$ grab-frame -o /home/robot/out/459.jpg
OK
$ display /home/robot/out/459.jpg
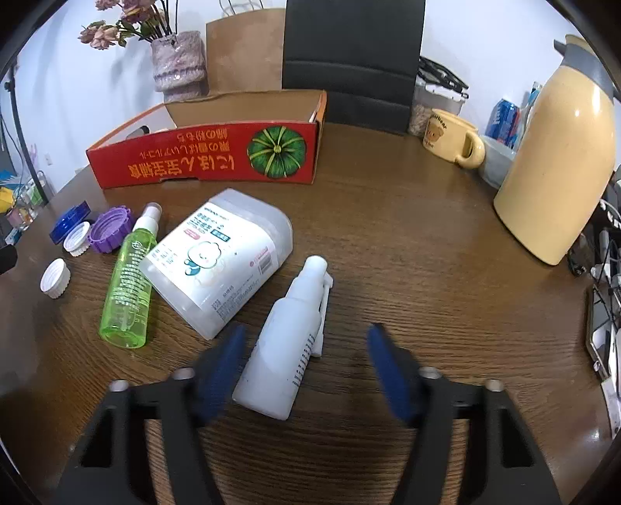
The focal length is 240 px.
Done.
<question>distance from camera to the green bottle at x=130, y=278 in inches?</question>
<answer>4.8 in</answer>
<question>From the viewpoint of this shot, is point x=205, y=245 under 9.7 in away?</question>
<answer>yes</answer>
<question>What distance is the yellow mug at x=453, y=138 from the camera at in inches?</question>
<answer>12.1 in</answer>
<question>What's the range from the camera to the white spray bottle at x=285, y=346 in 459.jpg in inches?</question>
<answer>4.2 in</answer>
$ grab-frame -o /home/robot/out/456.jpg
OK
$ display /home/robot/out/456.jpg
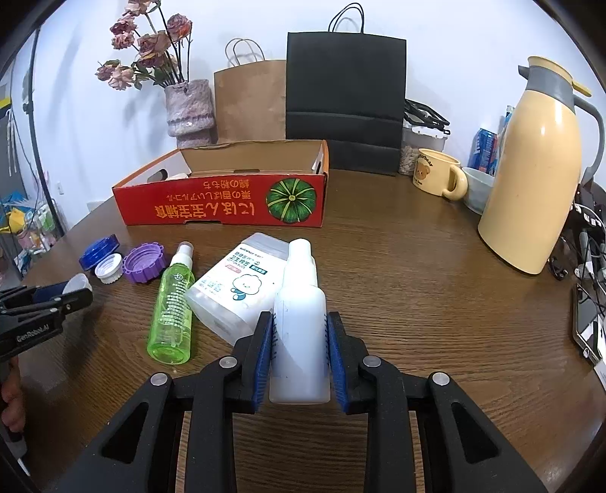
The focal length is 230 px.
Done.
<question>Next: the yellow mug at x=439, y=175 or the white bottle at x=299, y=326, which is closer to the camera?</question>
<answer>the white bottle</answer>
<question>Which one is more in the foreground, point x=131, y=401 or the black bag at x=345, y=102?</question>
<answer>point x=131, y=401</answer>
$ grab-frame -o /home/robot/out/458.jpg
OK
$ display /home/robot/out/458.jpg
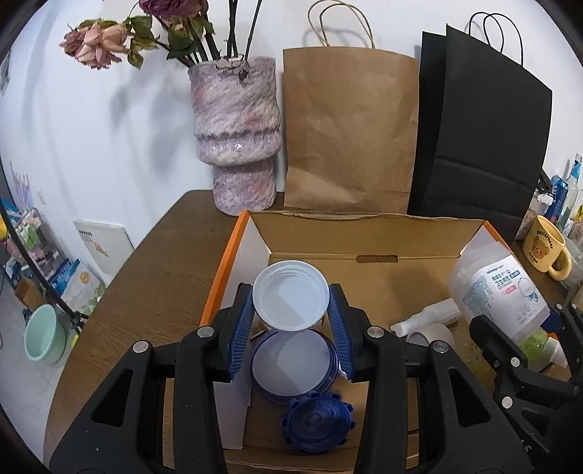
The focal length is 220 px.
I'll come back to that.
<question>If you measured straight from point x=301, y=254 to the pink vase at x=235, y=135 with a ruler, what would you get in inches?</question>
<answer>6.8 in</answer>
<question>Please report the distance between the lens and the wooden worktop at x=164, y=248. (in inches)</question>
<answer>11.6 in</answer>
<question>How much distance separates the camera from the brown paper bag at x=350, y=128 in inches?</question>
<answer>11.3 in</answer>
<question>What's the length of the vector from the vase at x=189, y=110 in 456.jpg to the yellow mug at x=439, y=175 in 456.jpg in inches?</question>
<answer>23.0 in</answer>
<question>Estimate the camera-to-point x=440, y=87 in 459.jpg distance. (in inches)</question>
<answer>11.9 in</answer>
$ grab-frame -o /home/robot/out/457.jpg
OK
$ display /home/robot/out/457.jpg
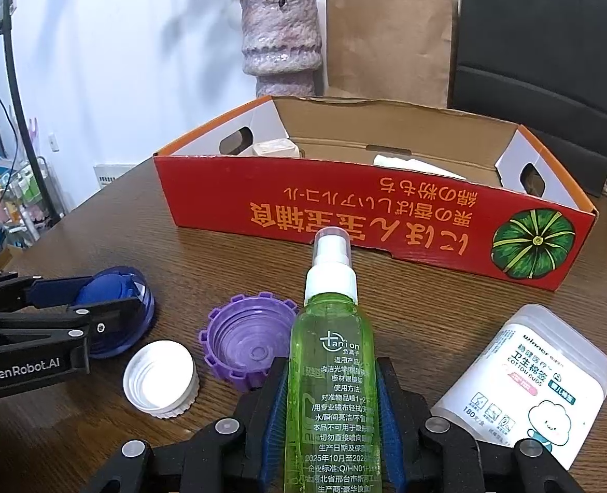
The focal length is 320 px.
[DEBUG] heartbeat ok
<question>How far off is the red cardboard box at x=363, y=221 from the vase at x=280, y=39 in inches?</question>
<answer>14.6 in</answer>
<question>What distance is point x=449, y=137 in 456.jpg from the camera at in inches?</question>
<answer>18.5 in</answer>
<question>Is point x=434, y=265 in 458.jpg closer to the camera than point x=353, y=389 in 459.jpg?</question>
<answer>no</answer>
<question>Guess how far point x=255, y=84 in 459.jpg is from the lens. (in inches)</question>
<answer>15.7 in</answer>
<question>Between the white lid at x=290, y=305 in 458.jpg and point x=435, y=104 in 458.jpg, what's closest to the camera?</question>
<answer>the white lid at x=290, y=305 in 458.jpg</answer>
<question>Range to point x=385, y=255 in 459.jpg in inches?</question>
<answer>7.2 in</answer>
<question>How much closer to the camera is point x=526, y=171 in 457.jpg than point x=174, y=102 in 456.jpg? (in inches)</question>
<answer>6.5 in</answer>
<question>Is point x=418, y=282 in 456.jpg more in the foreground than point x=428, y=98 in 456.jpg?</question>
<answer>yes</answer>
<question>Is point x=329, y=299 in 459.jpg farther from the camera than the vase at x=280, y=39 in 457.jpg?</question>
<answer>no</answer>
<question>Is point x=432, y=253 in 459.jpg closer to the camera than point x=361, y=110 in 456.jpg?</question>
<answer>yes</answer>
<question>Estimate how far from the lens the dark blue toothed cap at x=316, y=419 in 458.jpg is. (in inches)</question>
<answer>4.4 in</answer>
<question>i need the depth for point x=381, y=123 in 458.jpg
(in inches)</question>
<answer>10.7 in</answer>
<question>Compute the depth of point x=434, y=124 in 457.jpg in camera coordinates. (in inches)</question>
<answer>13.6 in</answer>
